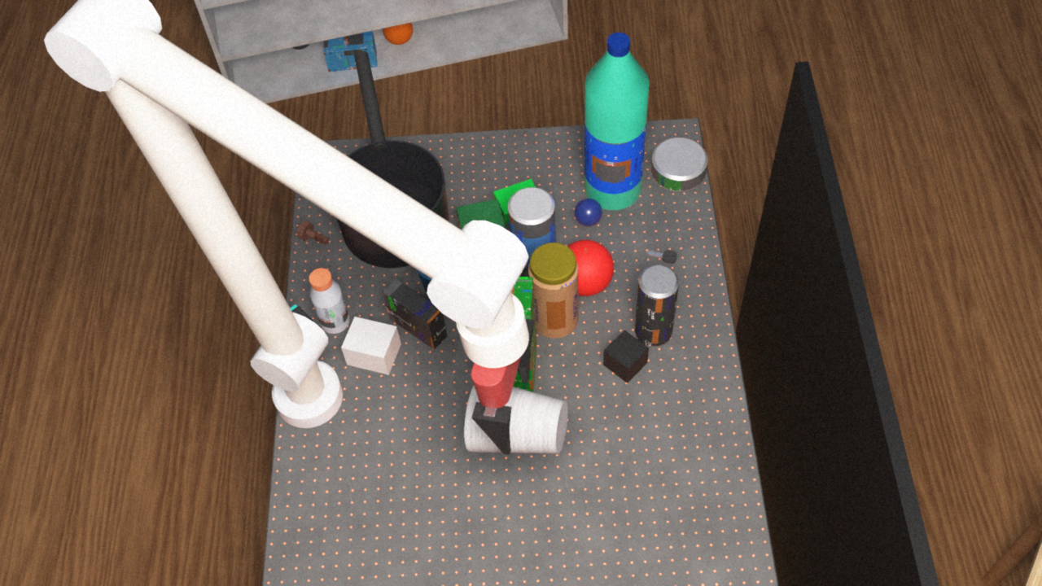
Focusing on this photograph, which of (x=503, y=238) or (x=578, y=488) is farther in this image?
(x=578, y=488)

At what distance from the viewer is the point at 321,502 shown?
4.897ft

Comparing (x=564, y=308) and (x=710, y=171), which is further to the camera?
(x=710, y=171)

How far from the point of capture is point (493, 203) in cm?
170.0

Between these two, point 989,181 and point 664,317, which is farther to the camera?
point 989,181

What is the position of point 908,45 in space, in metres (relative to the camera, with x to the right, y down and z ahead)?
(0.990, -0.632, 2.907)

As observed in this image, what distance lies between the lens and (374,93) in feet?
5.715

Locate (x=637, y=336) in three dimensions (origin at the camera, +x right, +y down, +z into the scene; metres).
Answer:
(0.164, 0.061, 1.602)

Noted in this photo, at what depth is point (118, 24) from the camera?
3.319 feet

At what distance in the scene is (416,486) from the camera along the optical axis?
1.500m

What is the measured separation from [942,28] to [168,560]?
2.265 metres

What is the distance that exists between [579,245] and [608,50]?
0.278m

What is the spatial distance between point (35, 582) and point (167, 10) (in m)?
1.597

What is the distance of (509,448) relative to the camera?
4.158ft

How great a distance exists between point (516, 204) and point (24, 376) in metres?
1.432

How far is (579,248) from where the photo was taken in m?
1.606

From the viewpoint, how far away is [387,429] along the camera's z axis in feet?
5.075
